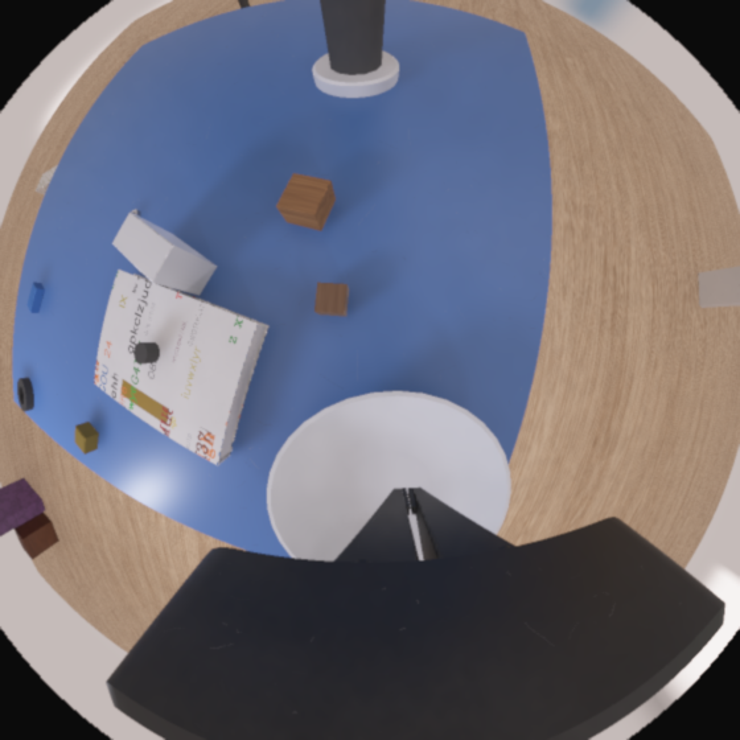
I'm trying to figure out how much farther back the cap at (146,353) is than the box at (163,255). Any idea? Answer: 2.8 cm
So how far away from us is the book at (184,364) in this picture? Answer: 18.4 cm
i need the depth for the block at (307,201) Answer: 16.8 cm
